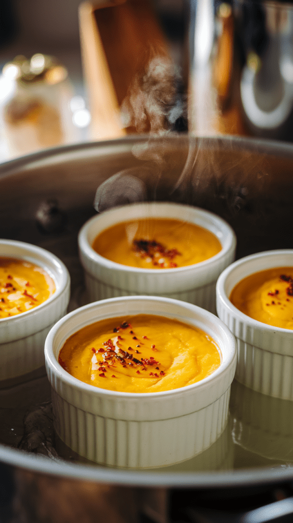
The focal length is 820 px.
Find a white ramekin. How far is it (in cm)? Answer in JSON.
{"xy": [140, 412], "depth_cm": 37.5}
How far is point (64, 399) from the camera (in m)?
0.394
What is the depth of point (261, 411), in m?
0.431
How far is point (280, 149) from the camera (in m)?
0.524
